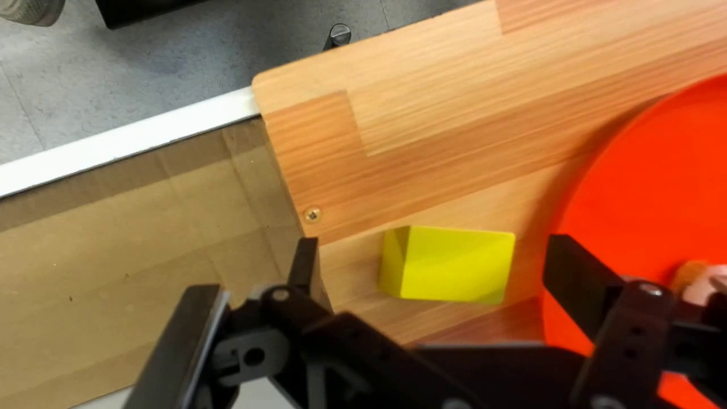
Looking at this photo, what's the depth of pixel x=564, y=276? 14.6 centimeters
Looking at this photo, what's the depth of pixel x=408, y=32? 17.5 centimeters
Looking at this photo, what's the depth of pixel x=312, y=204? 18.5 centimeters
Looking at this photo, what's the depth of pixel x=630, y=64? 18.9 centimeters
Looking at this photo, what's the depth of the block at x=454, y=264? 17.6 centimeters
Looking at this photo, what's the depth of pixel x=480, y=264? 17.8 centimeters
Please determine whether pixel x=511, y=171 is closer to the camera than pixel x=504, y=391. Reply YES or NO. NO
